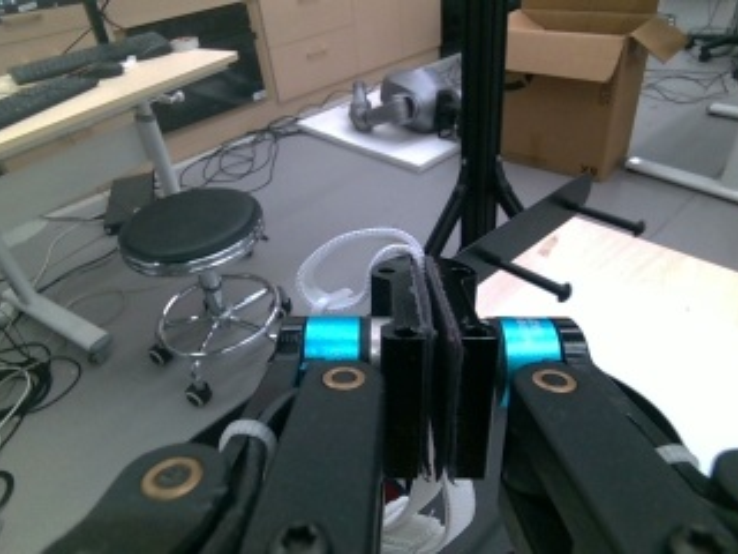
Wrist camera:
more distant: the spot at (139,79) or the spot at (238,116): The spot at (238,116).
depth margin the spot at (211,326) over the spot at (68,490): 31 cm.
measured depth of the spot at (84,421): 123 cm.
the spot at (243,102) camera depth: 258 cm.
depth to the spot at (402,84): 225 cm.
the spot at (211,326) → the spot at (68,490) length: 50 cm.
